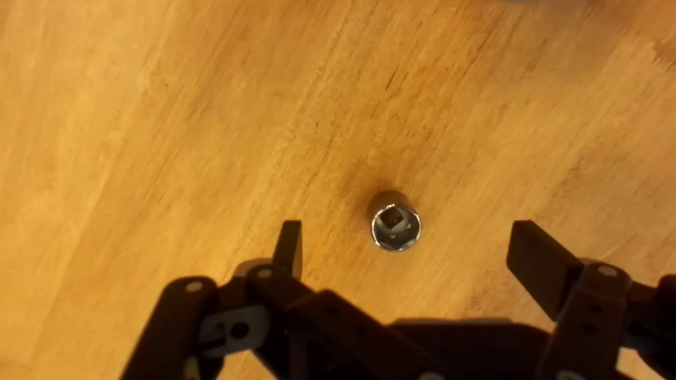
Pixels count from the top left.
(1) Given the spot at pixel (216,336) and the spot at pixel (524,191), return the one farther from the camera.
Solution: the spot at pixel (524,191)
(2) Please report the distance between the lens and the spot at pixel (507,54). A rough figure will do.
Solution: 202 mm
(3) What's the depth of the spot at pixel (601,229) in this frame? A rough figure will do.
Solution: 225 mm
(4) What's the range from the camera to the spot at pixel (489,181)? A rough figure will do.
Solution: 219 mm
